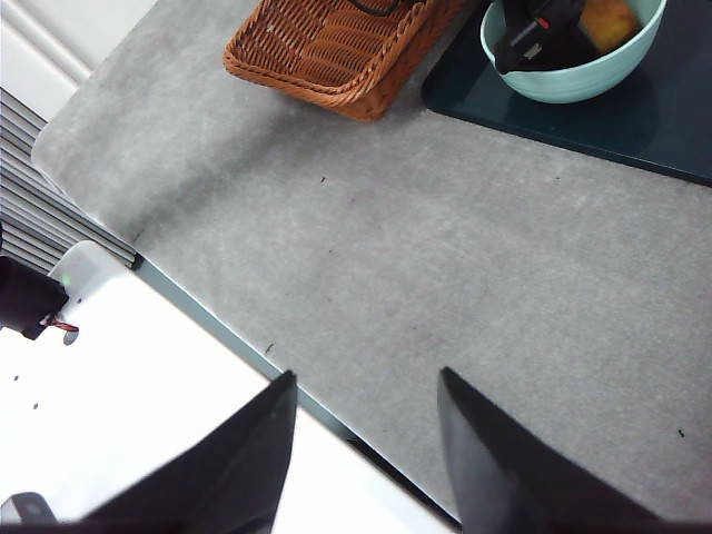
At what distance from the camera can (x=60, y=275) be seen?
0.533m

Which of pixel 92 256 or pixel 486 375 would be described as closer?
pixel 486 375

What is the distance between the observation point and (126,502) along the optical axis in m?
0.071

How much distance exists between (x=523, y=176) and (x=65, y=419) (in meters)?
0.433

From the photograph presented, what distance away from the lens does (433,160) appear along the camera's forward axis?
0.408 m

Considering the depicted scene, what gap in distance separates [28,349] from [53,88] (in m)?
1.100

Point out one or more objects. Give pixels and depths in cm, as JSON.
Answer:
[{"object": "fruit", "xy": [611, 22], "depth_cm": 33.6}, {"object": "bowl", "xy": [567, 78], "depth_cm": 31.7}]

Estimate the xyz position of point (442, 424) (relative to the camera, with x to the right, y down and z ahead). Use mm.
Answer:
(18, 36, 115)

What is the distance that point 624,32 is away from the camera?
33.4 cm

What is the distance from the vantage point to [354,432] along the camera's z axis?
33.5 centimetres

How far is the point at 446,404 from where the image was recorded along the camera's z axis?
10.9 cm

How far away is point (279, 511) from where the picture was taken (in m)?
0.332

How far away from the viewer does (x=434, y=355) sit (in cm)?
33.5

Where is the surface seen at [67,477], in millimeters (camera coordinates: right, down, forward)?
(-242, 173, 409)

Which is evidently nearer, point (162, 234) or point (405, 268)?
point (405, 268)

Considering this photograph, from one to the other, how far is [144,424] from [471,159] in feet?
1.099

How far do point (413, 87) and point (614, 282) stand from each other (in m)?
0.249

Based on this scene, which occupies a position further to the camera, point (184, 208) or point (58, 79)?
point (58, 79)
